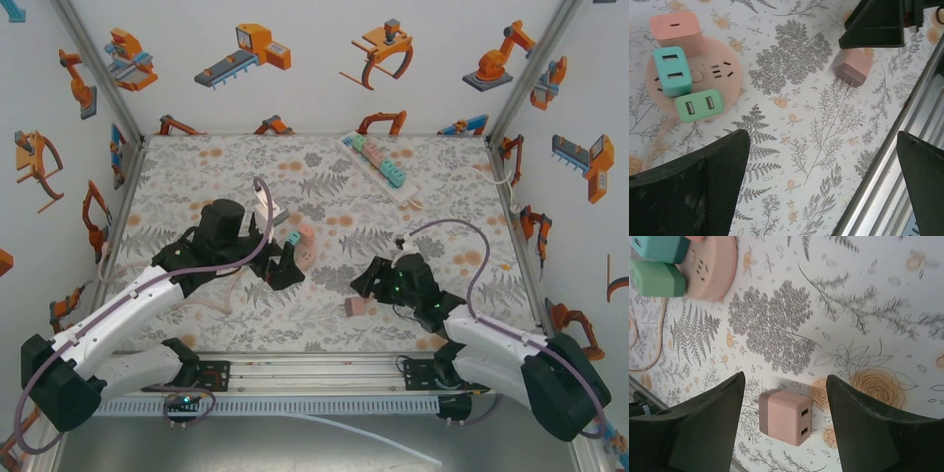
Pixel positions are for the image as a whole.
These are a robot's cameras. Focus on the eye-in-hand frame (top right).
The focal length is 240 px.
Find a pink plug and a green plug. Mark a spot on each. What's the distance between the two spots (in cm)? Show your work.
Pink plug: pixel (675, 30), depth ≈ 23.0 cm
Green plug: pixel (698, 105), depth ≈ 22.6 cm
Offset in the image plane ≈ 7.7 cm
Depth offset = 23.0 − 22.6 = 0.4 cm
Total distance = √(offset in the image plane² + depth offset²) = √(7.7² + 0.4²) = 7.7 cm
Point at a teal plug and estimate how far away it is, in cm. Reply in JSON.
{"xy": [672, 71], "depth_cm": 22.3}
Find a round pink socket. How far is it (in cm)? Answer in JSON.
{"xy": [718, 83], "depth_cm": 28.1}
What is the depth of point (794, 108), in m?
0.34
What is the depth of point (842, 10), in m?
0.38
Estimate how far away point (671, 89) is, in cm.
22.5
